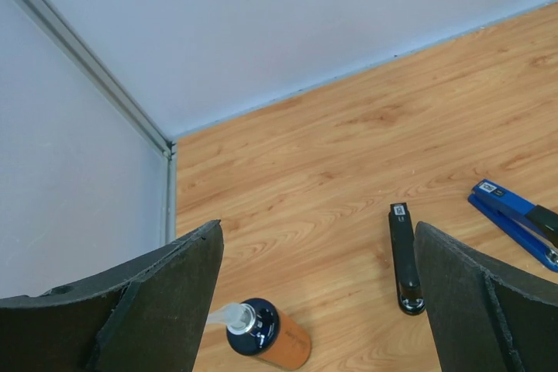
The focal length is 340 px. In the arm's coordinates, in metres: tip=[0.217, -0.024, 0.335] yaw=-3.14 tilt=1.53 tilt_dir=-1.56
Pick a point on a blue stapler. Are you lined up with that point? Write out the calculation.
Blue stapler: pixel (525, 220)
Spot straight below the gripper: (384, 359)
Error right in the image: about 0.195 m
Error up in the image: about 0.143 m
Image right, in the arm's axes = (cos(yaw), sin(yaw)) = (cos(-3.14), sin(-3.14)) = (-1.000, -0.002)
Image up, in the arm's axes = (-sin(yaw), cos(yaw)) = (0.002, -1.000)
Move = error right * image right + error up * image up = 0.195 * (-1.000, -0.002) + 0.143 * (0.002, -1.000) = (-0.195, -0.143) m
Goal = tip + move = (0.217, -0.024) + (-0.195, -0.143) = (0.022, -0.167) m
Distance to move = sqrt((-0.195)^2 + (-0.143)^2) = 0.242 m
Lined up (within 0.02 m)? 0.242 >= 0.02, so no
